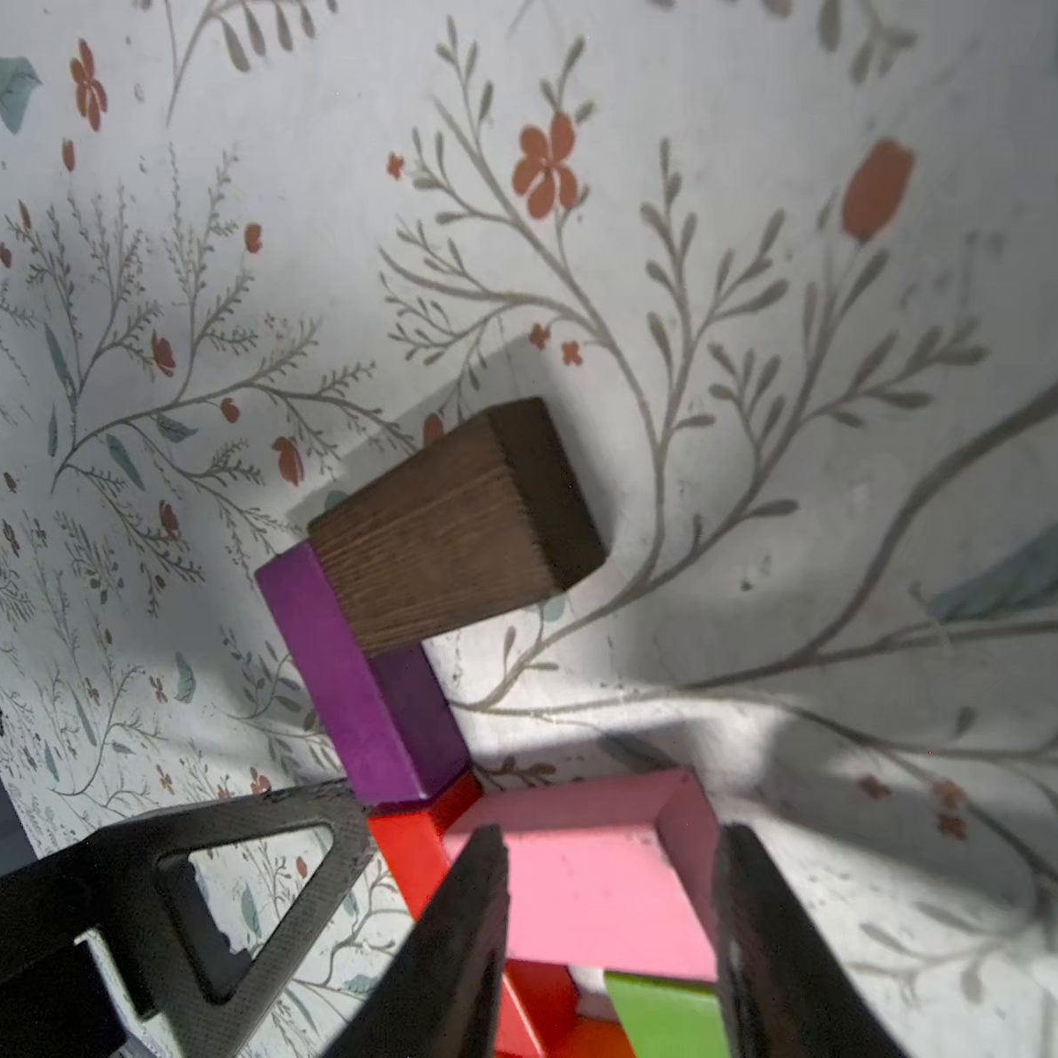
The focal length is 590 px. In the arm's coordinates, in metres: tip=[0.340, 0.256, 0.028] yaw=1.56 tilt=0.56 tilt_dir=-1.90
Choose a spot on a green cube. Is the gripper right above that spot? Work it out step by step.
Green cube: at (671, 1011)
Where the gripper would land: (625, 853)
Gap right in the picture ≈ 0.007 m
Gap up in the picture ≈ -0.031 m
Picture right, in the arm's axes = (cos(yaw), sin(yaw)) = (cos(1.56), sin(1.56)) = (0.011, 1.000)
Picture up, in the arm's axes = (-sin(yaw), cos(yaw)) = (-1.000, 0.011)
Move = gap right × picture right + gap up × picture up = 0.007 × (0.011, 1.000) + (-0.031) × (-1.000, 0.011) = (0.031, 0.007) m
New position = tip + move = (0.340, 0.256) + (0.031, 0.007) = (0.371, 0.263) m
Distance to move = √(0.031² + 0.007²) = 0.032 m
Lined up (within 0.02 m)? 0.032 ≥ 0.02, so no
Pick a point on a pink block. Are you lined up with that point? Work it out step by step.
Pink block: at (612, 843)
Where the gripper would land: (625, 853)
Gap right in the picture ≈ -0.003 m
Gap up in the picture ≈ 0.001 m
Picture right, in the arm's axes = (cos(yaw), sin(yaw)) = (cos(1.56), sin(1.56)) = (0.011, 1.000)
Picture up, in the arm's axes = (-sin(yaw), cos(yaw)) = (-1.000, 0.011)
Move = gap right × picture right + gap up × picture up = -0.003 × (0.011, 1.000) + 0.001 × (-1.000, 0.011) = (-0.001, -0.003) m
New position = tip + move = (0.340, 0.256) + (-0.001, -0.003) = (0.339, 0.253) m
Distance to move = √((-0.001)² + (-0.003)²) = 0.003 m
Lined up (within 0.02 m)? 0.003 < 0.02, so yes
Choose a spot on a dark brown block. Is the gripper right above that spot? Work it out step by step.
Dark brown block: at (465, 538)
Where the gripper would land: (625, 853)
Gap right in the picture ≈ -0.028 m
Gap up in the picture ≈ 0.046 m
Picture right, in the arm's axes = (cos(yaw), sin(yaw)) = (cos(1.56), sin(1.56)) = (0.011, 1.000)
Picture up, in the arm's axes = (-sin(yaw), cos(yaw)) = (-1.000, 0.011)
Move = gap right × picture right + gap up × picture up = -0.028 × (0.011, 1.000) + 0.046 × (-1.000, 0.011) = (-0.046, -0.027) m
New position = tip + move = (0.340, 0.256) + (-0.046, -0.027) = (0.294, 0.229) m
Distance to move = √((-0.046)² + (-0.027)²) = 0.053 m
Lined up (within 0.02 m)? 0.053 ≥ 0.02, so no
